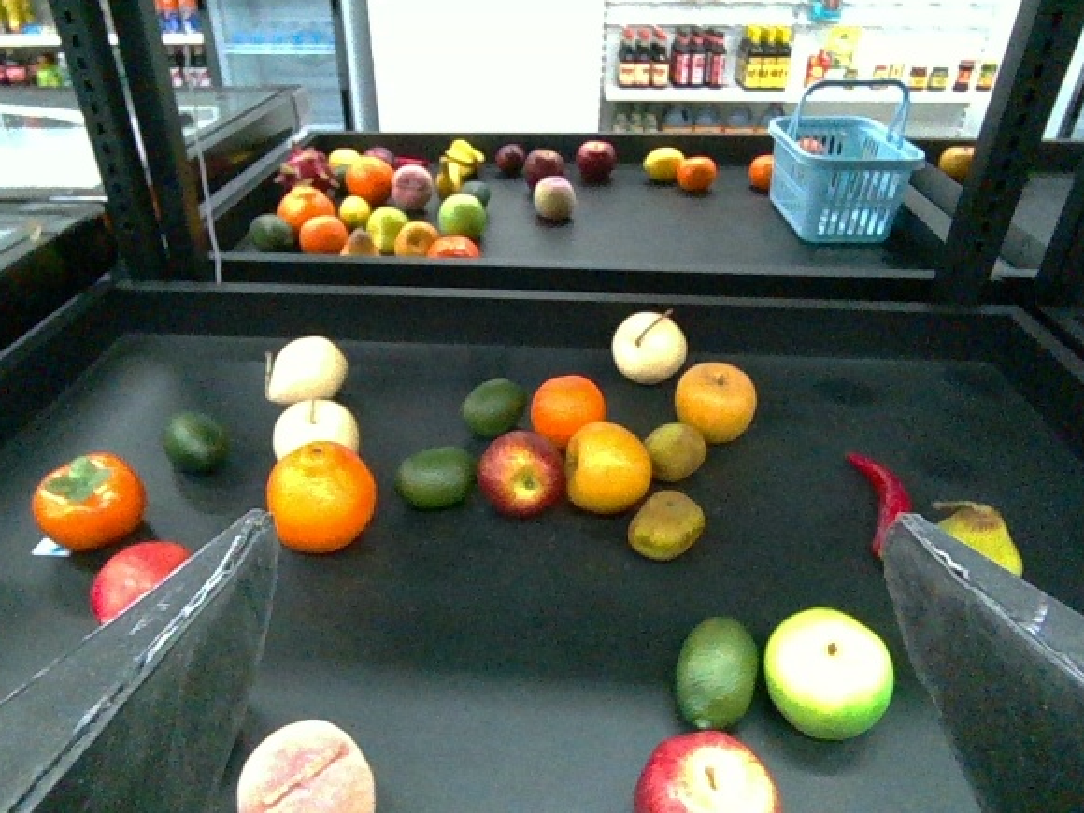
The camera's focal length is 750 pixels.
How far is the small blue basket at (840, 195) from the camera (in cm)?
147.5
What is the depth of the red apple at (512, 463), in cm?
71.5
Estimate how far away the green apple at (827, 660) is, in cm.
49.8
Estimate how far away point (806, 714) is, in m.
0.503
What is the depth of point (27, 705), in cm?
6.7
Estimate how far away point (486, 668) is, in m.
0.575
